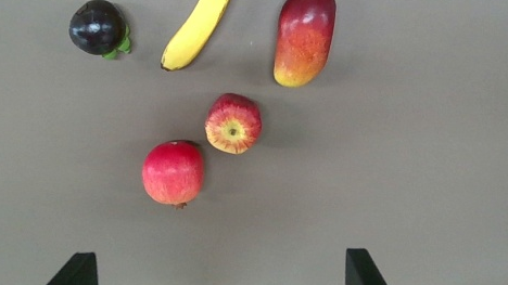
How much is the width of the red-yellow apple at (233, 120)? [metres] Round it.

0.06 metres

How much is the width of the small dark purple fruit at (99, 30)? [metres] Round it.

0.06 metres

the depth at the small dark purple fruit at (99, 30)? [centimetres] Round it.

46 centimetres

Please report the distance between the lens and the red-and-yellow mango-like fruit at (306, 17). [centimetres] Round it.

45 centimetres

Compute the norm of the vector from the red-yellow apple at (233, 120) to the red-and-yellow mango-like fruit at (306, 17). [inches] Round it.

6 inches

